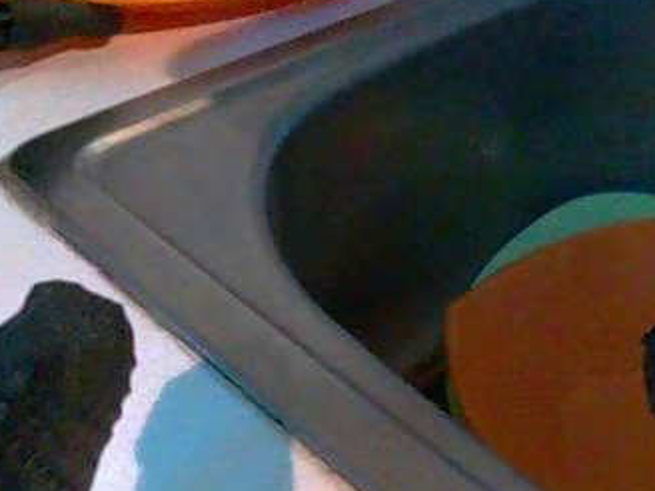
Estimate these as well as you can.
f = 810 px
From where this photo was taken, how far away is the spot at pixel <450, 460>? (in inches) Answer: Close to 7.1 in.
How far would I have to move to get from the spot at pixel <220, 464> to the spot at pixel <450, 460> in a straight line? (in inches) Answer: Approximately 2.1 in.
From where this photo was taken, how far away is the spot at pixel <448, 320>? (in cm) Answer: The camera is 36.6 cm from the spot at pixel <448, 320>.
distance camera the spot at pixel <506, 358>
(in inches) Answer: Close to 14.1 in.
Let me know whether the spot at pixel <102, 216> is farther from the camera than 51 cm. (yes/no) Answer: No
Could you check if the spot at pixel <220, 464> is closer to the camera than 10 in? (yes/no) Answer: Yes
